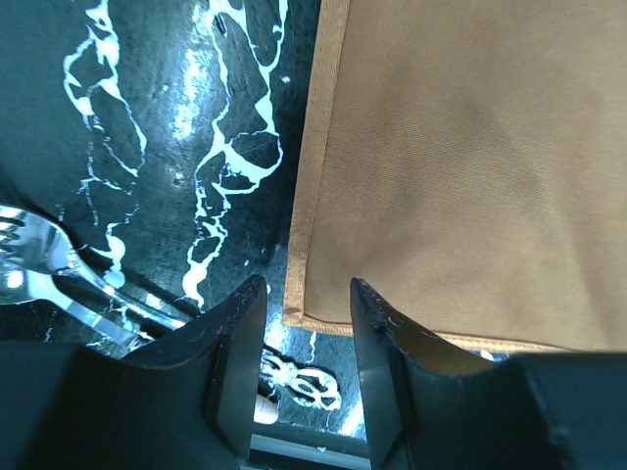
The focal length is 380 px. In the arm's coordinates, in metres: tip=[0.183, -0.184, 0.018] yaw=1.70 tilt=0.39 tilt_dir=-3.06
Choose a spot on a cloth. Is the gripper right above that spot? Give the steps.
Cloth: at (462, 185)
Spot straight below the gripper: (309, 275)
Gap right in the image ≈ 0.057 m
Gap up in the image ≈ 0.039 m
Image right, in the arm's axes = (cos(yaw), sin(yaw)) = (cos(1.70), sin(1.70)) = (-0.129, 0.992)
Image up, in the arm's axes = (-sin(yaw), cos(yaw)) = (-0.992, -0.129)
Move = gap right · image right + gap up · image up = 0.057 · (-0.129, 0.992) + 0.039 · (-0.992, -0.129) = (-0.046, 0.052) m
New position = tip + move = (0.183, -0.184) + (-0.046, 0.052) = (0.137, -0.132) m
Length of the move = √((-0.046)² + 0.052²) = 0.069 m
Lined up (within 0.02 m)? 0.069 ≥ 0.02, so no
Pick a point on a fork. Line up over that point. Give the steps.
Fork: at (33, 244)
Spot straight below the gripper: (309, 275)
Gap right in the image ≈ -0.108 m
Gap up in the image ≈ 0.014 m
Image right, in the arm's axes = (cos(yaw), sin(yaw)) = (cos(1.70), sin(1.70)) = (-0.129, 0.992)
Image up, in the arm's axes = (-sin(yaw), cos(yaw)) = (-0.992, -0.129)
Move = gap right · image right + gap up · image up = -0.108 · (-0.129, 0.992) + 0.014 · (-0.992, -0.129) = (0.000, -0.109) m
New position = tip + move = (0.183, -0.184) + (0.000, -0.109) = (0.183, -0.293) m
Length of the move = √(0.000² + (-0.109)²) = 0.109 m
Already lined up (within 0.02 m)? 0.109 ≥ 0.02, so no
